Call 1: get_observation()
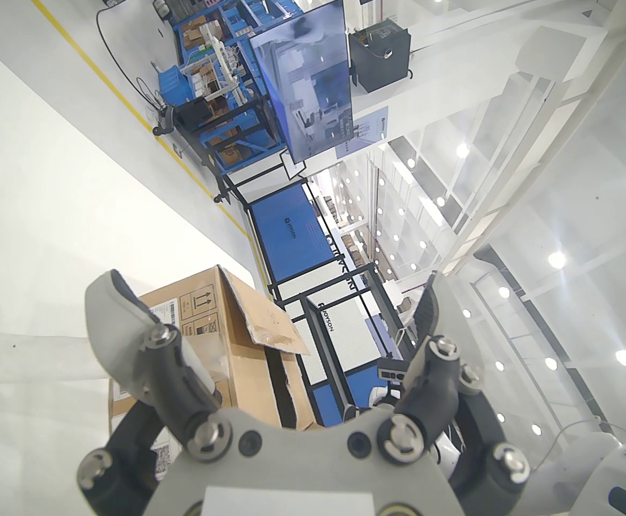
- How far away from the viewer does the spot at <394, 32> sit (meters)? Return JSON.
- {"result_m": 2.88}
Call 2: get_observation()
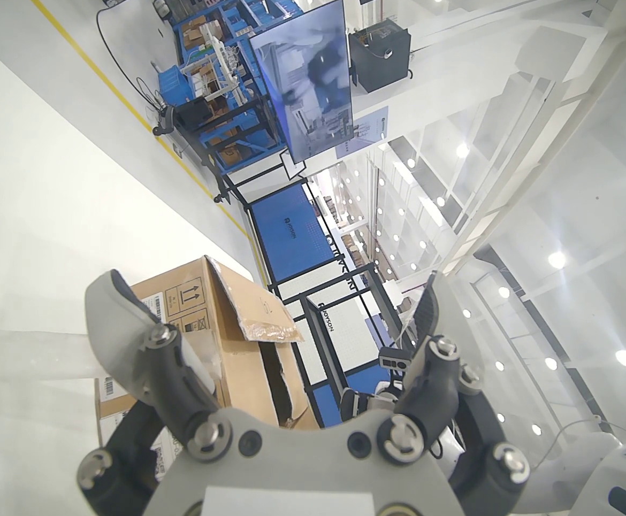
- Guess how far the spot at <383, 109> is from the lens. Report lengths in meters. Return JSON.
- {"result_m": 3.40}
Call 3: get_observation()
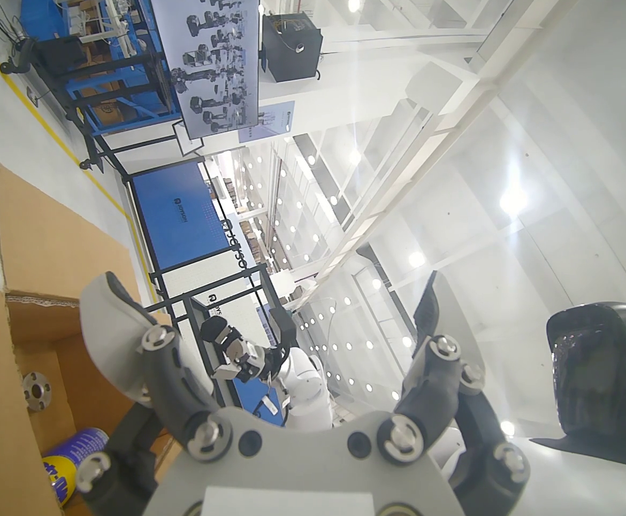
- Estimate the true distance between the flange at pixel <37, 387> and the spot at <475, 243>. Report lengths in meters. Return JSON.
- {"result_m": 5.39}
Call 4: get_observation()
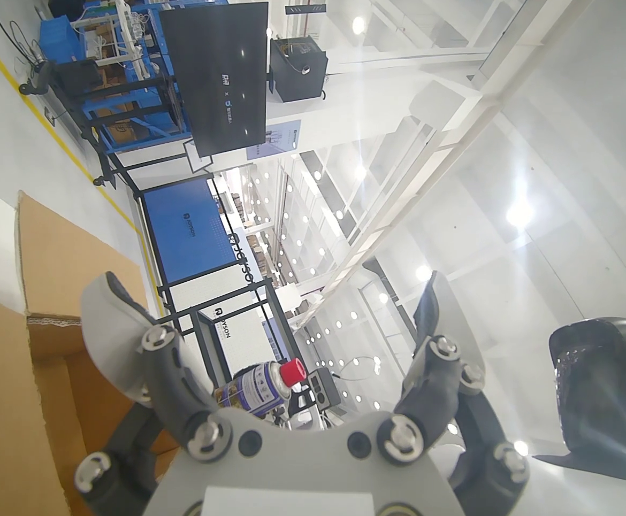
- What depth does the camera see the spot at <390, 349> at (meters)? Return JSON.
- {"result_m": 5.98}
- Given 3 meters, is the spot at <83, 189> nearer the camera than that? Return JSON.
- {"result": true}
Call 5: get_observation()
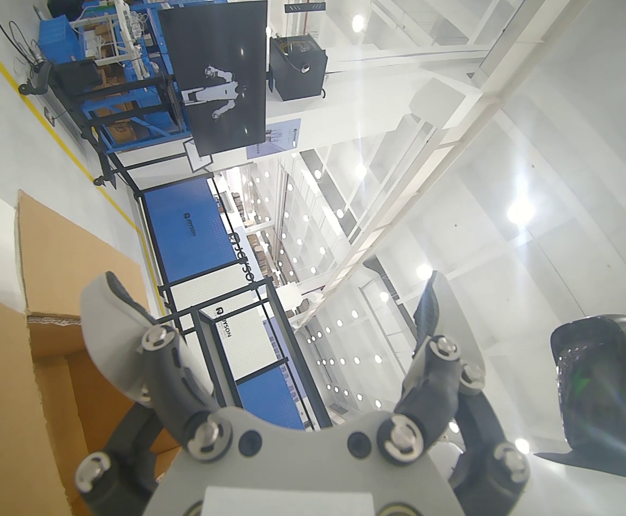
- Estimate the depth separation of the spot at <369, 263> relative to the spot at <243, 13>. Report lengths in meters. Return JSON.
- {"result_m": 4.51}
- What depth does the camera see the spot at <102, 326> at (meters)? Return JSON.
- {"result_m": 0.08}
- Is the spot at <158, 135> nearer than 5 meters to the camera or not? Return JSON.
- {"result": true}
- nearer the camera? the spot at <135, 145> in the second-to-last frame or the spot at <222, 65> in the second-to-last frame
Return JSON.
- {"result": "spot at <222, 65> in the second-to-last frame"}
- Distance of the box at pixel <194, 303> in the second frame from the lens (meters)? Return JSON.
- {"result_m": 0.27}
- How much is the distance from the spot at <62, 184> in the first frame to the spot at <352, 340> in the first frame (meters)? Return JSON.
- {"result_m": 3.15}
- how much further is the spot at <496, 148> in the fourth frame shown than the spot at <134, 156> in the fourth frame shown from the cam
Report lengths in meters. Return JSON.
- {"result_m": 1.30}
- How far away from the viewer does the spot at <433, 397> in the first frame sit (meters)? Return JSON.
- {"result_m": 0.07}
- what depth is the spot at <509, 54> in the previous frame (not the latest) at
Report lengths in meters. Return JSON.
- {"result_m": 3.47}
